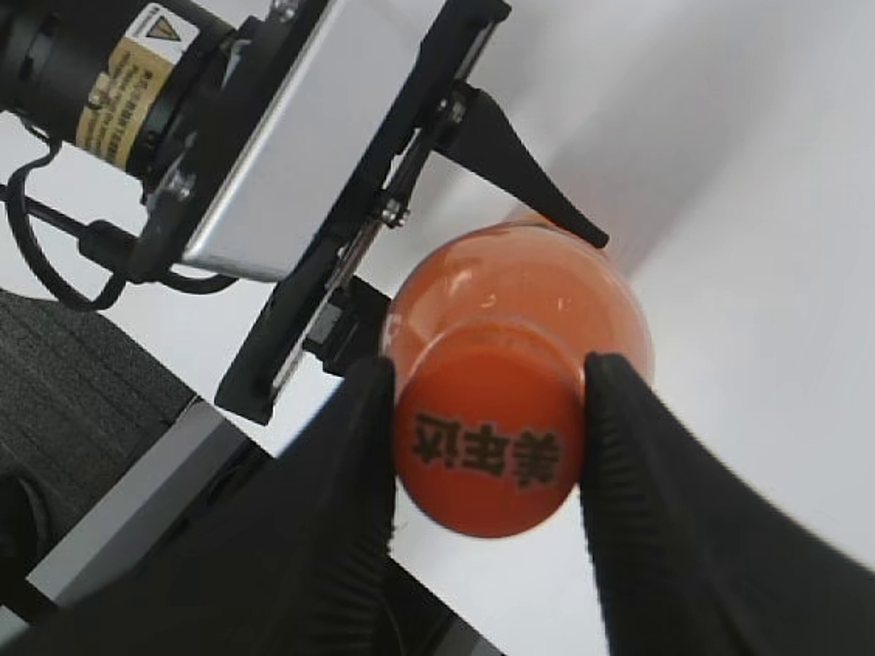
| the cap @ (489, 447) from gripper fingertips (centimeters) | 1.4 |
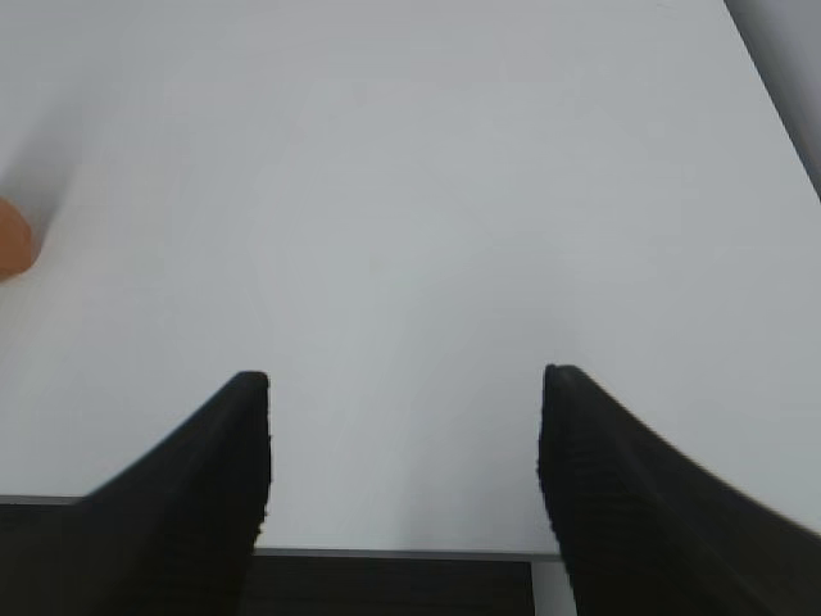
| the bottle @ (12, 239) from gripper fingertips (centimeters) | 39.8 |
